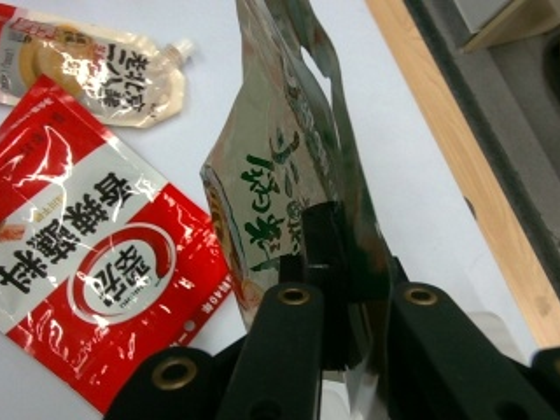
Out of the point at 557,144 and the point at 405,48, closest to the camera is the point at 405,48.
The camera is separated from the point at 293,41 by 4.0 inches.
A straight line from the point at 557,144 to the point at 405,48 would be 53.0 inches long.
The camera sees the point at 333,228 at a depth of 3.6 inches.
